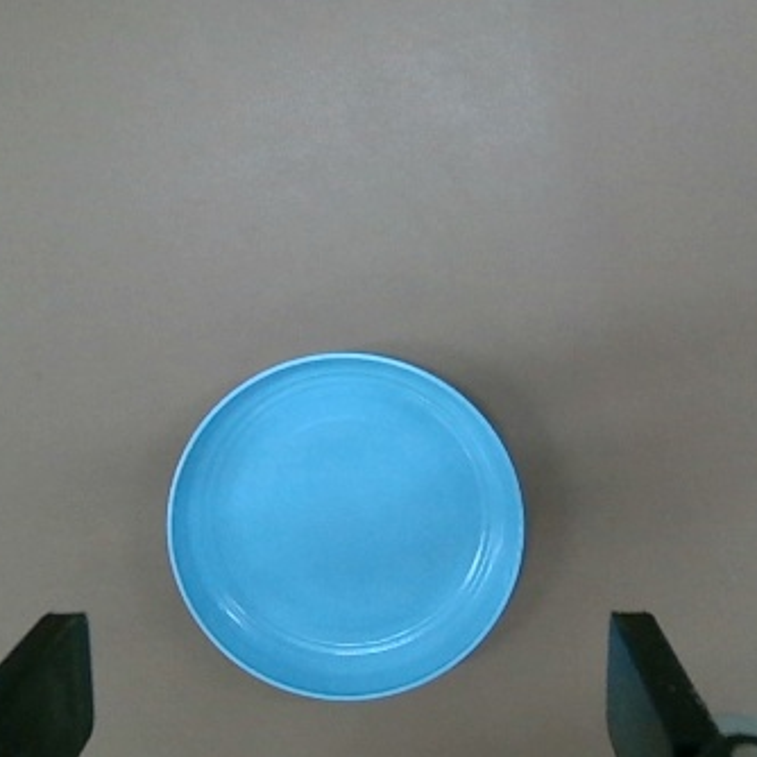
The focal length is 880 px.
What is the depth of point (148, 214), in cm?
49.8
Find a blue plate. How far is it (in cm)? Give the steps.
Position in the image: (347, 497)
Edges: (168, 526), (522, 526)
Apparent span = 522 - 168 = 354 px
True span ≈ 19.8 cm
Distance from the camera = focal length · true span / apparent span = 880 · 19.8 / 354 = 49.2 cm
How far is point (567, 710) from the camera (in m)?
0.52
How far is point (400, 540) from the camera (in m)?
0.51
